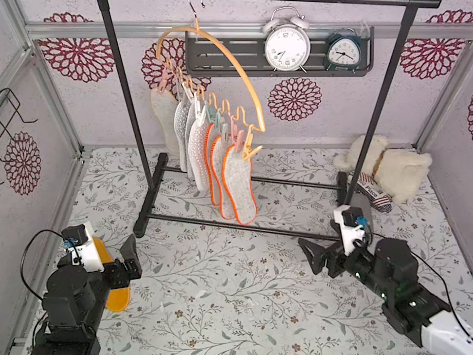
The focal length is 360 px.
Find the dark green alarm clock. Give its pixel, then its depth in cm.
(344, 51), 91.7 cm
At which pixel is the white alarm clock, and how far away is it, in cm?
(286, 47), 88.7 cm
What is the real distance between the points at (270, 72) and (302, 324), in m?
0.630
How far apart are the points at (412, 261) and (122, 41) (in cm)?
87.6
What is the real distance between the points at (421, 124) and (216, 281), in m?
0.854
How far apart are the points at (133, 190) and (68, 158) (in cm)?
32.1
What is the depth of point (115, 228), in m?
1.038
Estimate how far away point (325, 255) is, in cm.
70.5
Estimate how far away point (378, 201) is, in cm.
105.9
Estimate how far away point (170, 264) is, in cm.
96.9
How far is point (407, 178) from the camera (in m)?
1.031
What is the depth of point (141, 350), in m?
0.829
